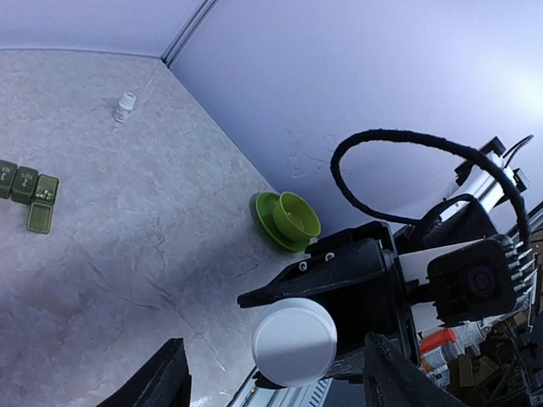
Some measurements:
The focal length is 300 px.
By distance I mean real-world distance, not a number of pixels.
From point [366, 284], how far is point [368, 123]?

Roughly 599 millimetres

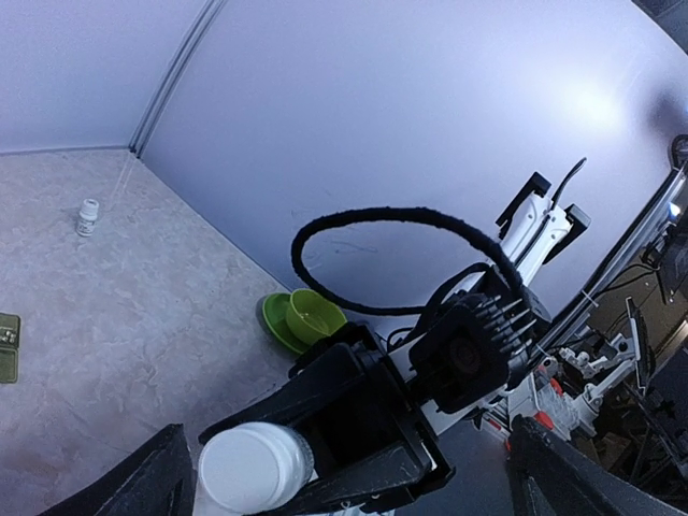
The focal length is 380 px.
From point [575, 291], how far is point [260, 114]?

Roughly 755 millimetres

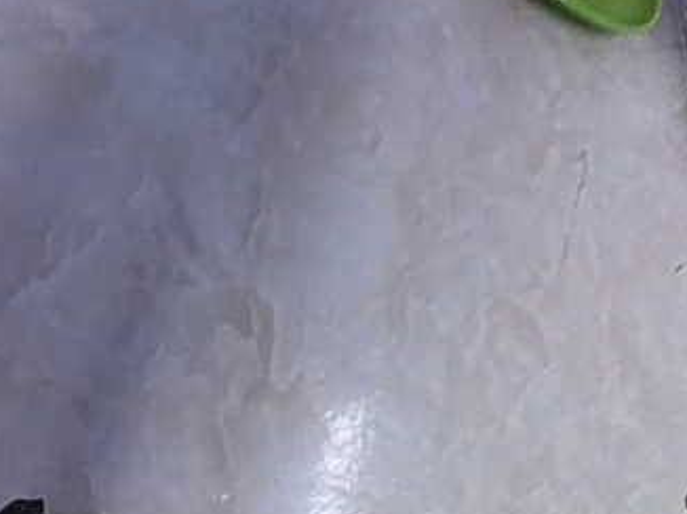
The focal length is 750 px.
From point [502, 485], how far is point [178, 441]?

Roughly 105 millimetres

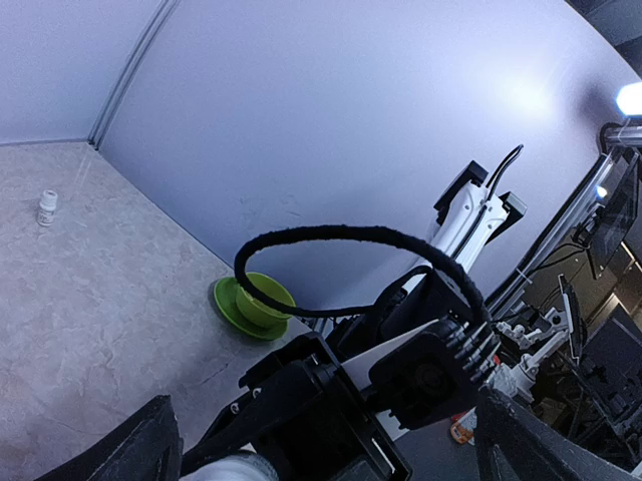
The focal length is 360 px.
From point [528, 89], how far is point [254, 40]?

Roughly 597 millimetres

